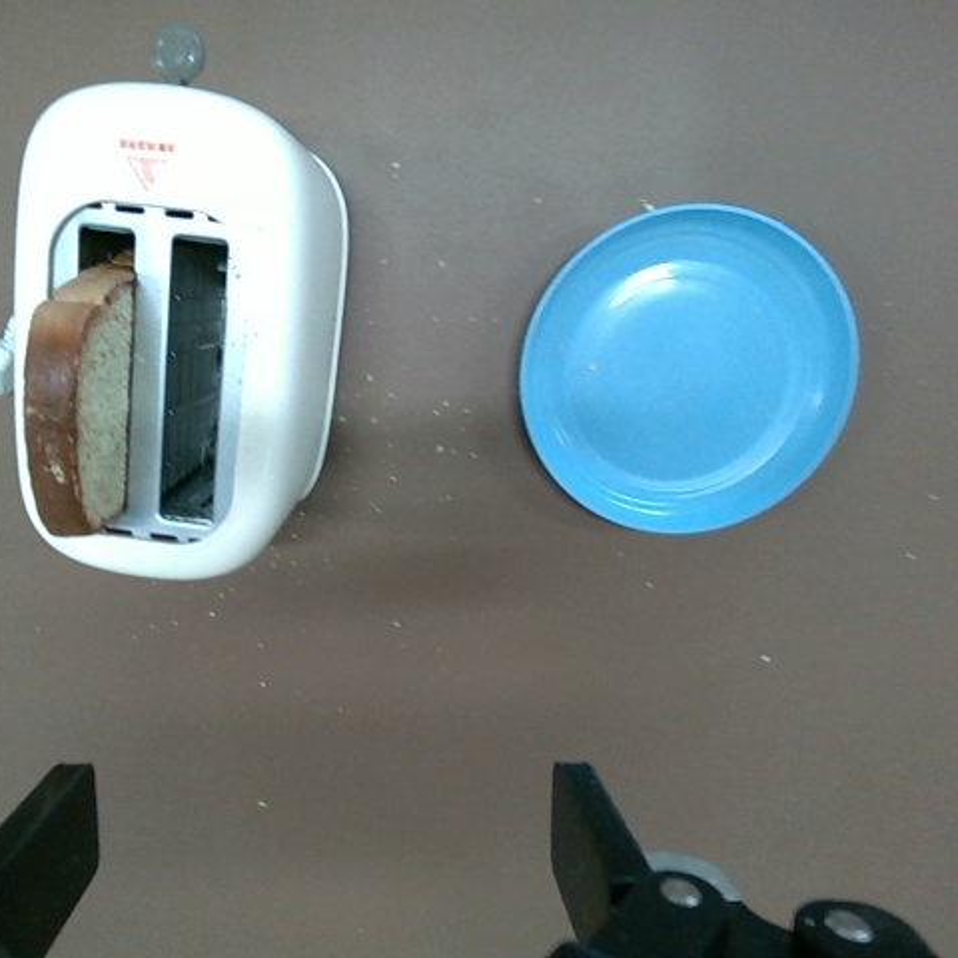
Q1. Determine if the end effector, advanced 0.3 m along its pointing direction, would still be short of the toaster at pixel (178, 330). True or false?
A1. false

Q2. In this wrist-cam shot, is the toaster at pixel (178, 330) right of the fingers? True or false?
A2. false

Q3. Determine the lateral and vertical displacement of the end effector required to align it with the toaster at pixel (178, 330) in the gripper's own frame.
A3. left 0.081 m; up 0.118 m

